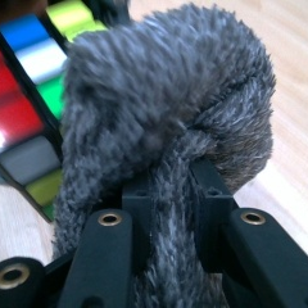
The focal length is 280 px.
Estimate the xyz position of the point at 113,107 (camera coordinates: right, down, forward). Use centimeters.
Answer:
(-1.1, -1.2, 7.3)

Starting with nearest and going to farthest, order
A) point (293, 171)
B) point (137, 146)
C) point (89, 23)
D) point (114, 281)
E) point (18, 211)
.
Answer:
point (114, 281), point (137, 146), point (89, 23), point (18, 211), point (293, 171)

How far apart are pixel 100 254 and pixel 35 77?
0.208ft

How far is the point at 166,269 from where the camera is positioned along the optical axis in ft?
0.247

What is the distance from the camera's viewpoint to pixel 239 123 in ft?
0.300

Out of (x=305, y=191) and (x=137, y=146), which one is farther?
(x=305, y=191)

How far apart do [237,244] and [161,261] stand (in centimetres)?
2.3

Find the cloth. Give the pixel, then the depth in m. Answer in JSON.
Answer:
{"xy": [166, 108], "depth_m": 0.075}

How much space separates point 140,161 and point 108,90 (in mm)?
22

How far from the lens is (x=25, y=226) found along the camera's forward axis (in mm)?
185

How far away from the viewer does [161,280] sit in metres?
0.075

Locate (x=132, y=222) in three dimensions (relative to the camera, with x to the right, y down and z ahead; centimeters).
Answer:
(-0.5, 1.7, 6.9)

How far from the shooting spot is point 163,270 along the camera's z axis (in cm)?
7.5

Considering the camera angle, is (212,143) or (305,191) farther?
(305,191)

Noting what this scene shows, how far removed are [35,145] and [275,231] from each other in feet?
0.233

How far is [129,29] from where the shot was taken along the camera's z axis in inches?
2.95

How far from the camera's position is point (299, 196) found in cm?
20.5

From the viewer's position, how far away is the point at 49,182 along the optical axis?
93mm
